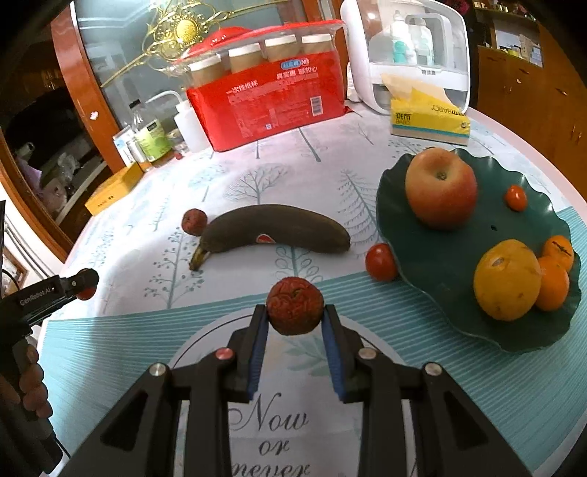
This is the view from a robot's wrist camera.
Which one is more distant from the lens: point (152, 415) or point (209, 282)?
point (209, 282)
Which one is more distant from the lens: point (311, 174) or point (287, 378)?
point (311, 174)
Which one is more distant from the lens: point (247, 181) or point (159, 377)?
point (247, 181)
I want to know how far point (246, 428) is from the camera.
~4.4 in
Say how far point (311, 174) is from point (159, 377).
~10.3 in
